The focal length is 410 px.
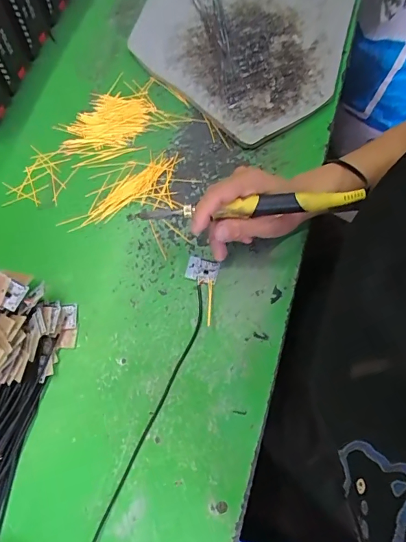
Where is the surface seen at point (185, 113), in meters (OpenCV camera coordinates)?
(-0.020, -0.184, 0.484)

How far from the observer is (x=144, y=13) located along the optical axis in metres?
0.506

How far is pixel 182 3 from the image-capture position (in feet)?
1.855

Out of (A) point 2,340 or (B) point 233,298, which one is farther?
(B) point 233,298

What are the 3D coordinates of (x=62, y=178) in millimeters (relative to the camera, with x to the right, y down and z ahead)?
(-154, -101, 451)

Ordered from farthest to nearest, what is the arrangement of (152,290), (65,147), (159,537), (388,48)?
(388,48) > (65,147) > (152,290) > (159,537)

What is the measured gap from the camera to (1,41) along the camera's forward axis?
1.390 feet

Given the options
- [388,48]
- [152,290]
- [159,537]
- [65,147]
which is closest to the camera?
[159,537]

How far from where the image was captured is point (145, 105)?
0.481 m

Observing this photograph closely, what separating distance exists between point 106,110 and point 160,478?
0.390m

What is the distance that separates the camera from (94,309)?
0.408 meters

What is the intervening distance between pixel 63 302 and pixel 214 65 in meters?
0.327

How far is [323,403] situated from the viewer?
1.434 ft

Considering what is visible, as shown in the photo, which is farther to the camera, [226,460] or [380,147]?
[380,147]

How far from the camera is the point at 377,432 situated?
0.404m

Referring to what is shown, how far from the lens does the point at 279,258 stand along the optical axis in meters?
0.433

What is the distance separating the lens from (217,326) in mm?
406

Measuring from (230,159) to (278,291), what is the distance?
162 mm

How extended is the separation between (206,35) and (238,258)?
0.285 meters

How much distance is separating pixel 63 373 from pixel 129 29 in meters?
0.420

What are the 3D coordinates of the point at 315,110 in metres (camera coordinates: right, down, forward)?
(0.132, -0.188, 0.484)

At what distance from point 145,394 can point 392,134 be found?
1.195 ft

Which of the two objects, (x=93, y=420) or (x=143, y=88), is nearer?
(x=93, y=420)
